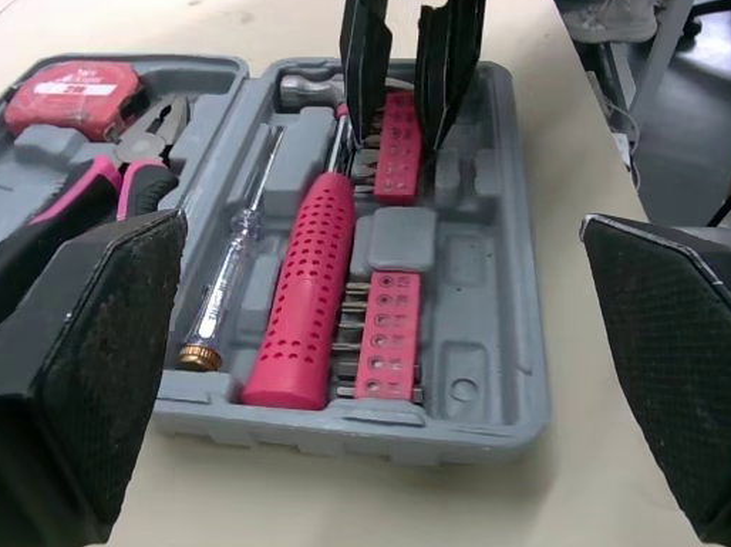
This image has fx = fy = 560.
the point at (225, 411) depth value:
14.8 cm
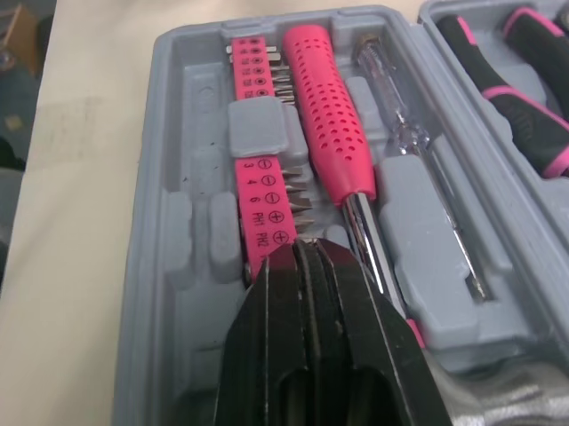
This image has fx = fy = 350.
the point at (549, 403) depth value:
7.6 cm
